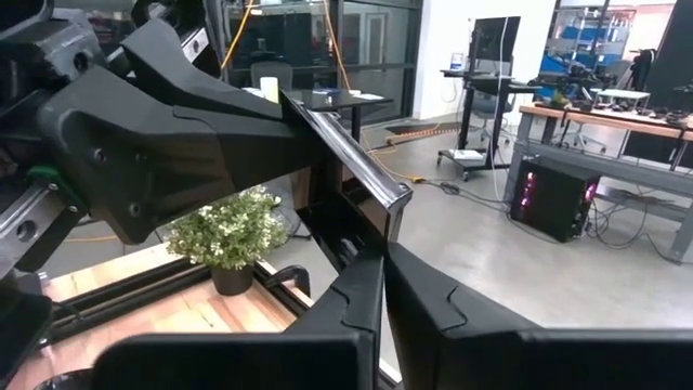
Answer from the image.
**Question:** Please compute the straight-line distance between the spot at <341, 220> and the spot at <668, 35>. Measure in m.
**Answer:** Close to 3.12 meters.

**Question:** What's the distance to the spot at <677, 215> from the camera position? Measure in m.
**Answer:** The depth is 2.39 meters.

**Question:** Seen from the camera, which is farther off, the spot at <173, 46> or the spot at <668, 35>?
**Answer:** Probably the spot at <668, 35>.

**Question:** The spot at <341, 220>: more than 0.2 meters from the lens or not?
**Answer:** Nope

**Question:** Is it more than 1 meter from the camera to the spot at <531, 172>?
**Answer:** Yep

**Question:** Which is closer to where the photo was taken from, the spot at <585, 320> or the spot at <505, 85>?
**Answer:** The spot at <585, 320> is the nearer one.

